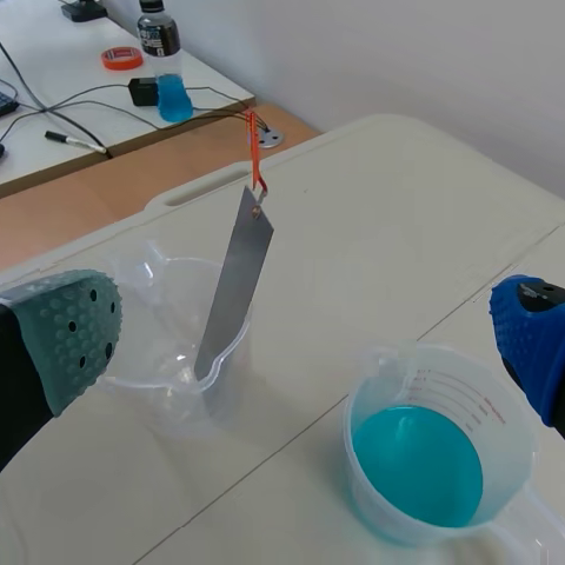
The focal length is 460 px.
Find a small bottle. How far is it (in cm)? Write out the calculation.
Location: (157, 26)
Endpoints: (151, 63), (180, 55)
Span in pixels = sqrt((180 - 151)**2 + (63 - 55)**2) = 30 px
Physical span ~ 5.7 cm
Distance from the camera = focal length * physical span / span in pixels = 460 * 5.7 / 30 = 87.4 cm
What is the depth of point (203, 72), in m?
1.073
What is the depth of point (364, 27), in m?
0.728
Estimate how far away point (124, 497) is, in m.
0.266
